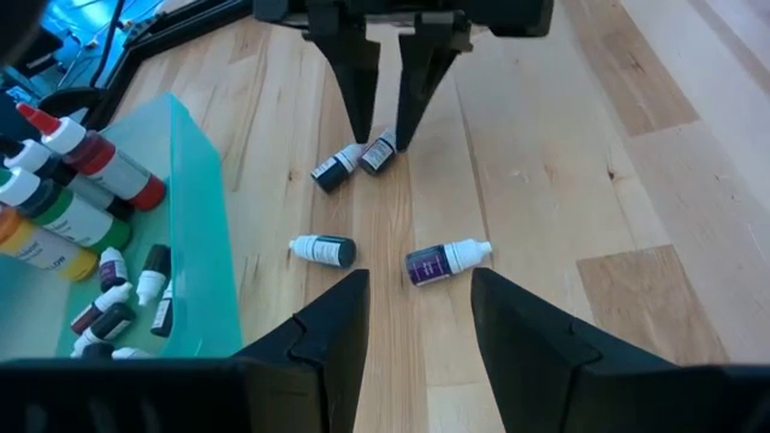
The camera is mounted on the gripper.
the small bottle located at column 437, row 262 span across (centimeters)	1.7
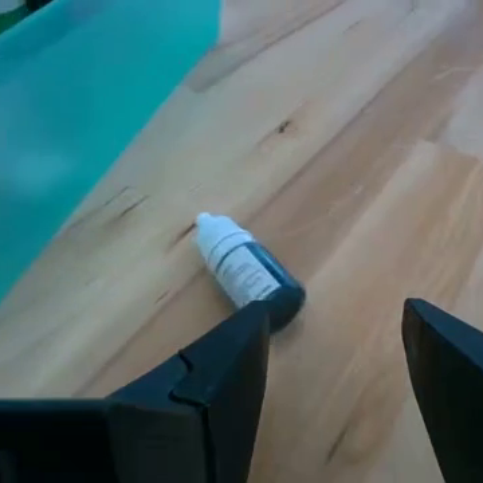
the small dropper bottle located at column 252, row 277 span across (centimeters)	1.7
